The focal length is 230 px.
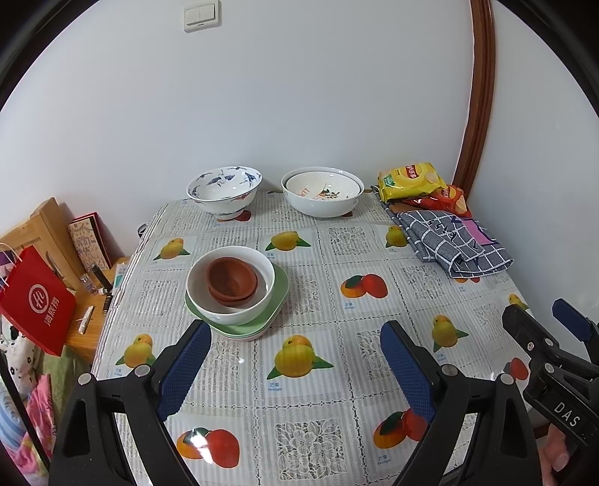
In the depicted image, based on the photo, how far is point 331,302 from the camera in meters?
0.36

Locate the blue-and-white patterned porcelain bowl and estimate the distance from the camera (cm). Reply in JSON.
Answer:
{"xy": [224, 191], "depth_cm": 56.3}

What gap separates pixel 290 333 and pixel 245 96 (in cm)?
53.1

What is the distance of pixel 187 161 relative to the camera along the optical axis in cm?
53.3

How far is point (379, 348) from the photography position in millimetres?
296

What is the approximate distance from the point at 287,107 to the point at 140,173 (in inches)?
17.73

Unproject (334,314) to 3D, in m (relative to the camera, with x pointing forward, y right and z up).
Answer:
(0.342, 0.058, -0.082)

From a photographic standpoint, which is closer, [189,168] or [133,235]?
[189,168]

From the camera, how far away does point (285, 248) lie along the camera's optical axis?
0.44m

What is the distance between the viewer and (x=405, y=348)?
0.09 metres

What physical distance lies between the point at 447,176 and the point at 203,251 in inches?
31.22

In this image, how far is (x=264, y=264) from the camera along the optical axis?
0.33m

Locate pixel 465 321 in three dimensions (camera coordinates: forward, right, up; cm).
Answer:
(31.9, 30.3, -10.8)

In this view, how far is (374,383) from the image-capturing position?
0.854ft

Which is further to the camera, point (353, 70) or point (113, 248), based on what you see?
point (113, 248)

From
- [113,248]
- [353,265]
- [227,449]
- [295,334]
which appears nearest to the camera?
[227,449]

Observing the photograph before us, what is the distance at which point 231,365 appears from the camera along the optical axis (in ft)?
0.92

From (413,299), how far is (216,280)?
320 millimetres
